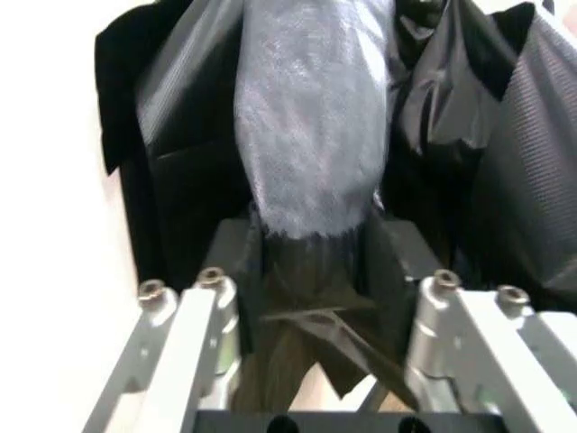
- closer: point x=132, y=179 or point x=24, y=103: point x=24, y=103
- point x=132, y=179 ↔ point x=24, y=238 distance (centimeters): 5
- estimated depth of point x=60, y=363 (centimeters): 15
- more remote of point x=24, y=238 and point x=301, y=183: point x=24, y=238
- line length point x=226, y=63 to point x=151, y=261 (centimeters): 9
